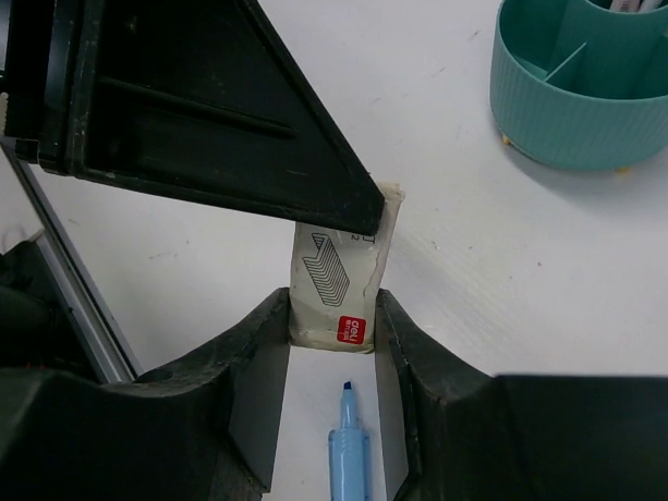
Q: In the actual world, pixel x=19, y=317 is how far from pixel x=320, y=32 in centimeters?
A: 39.6 centimetres.
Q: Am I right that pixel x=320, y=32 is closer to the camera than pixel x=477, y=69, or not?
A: Nope.
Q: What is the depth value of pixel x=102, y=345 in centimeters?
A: 36.0 centimetres.
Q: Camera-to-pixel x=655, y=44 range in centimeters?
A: 25.7 centimetres.
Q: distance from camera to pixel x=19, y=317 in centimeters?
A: 33.9 centimetres.
